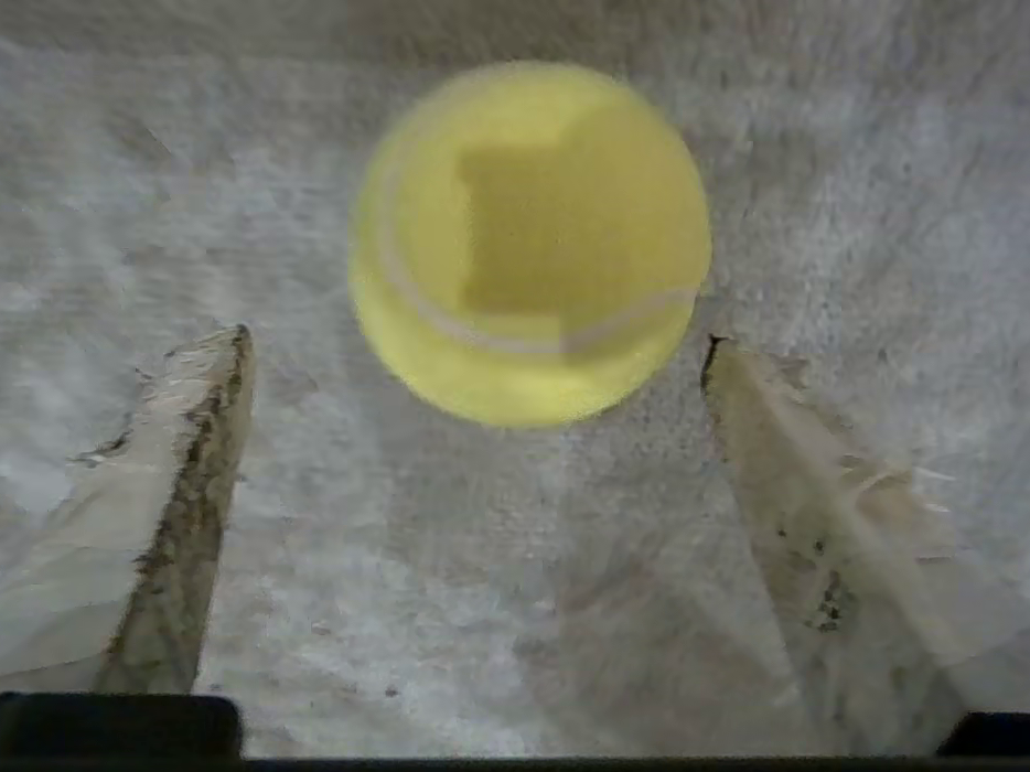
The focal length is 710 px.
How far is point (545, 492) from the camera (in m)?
0.219
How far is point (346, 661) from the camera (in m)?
0.269
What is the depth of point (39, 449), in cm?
21.9
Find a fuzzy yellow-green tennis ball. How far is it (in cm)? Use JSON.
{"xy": [533, 240], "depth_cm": 11.5}
